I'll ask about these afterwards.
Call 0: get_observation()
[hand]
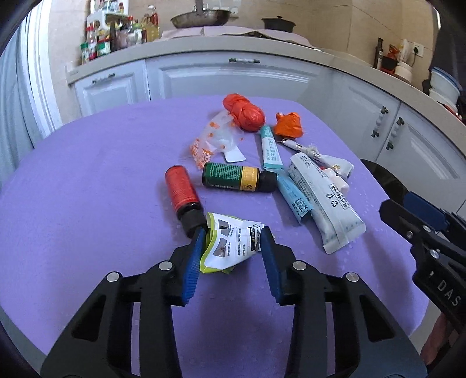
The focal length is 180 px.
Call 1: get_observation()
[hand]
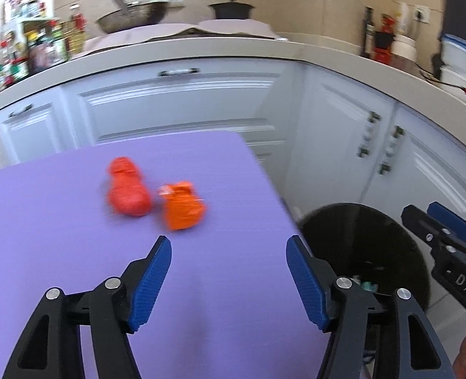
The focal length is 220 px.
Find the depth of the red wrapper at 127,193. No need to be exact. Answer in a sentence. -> Its depth is about 22 cm.
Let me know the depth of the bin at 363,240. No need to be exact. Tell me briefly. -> 37 cm.
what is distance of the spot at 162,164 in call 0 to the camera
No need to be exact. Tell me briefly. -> Looks like 20 cm.
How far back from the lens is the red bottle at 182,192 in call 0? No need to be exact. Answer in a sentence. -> I'd estimate 15 cm.
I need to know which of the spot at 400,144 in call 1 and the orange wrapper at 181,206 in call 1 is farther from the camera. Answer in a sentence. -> The spot at 400,144 in call 1 is further away.
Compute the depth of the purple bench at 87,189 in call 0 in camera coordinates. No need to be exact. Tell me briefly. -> About 17 cm.
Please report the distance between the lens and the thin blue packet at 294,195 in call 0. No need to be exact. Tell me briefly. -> 16 cm from the camera.
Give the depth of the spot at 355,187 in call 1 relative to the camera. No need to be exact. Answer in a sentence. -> The camera is 52 cm from the spot at 355,187 in call 1.
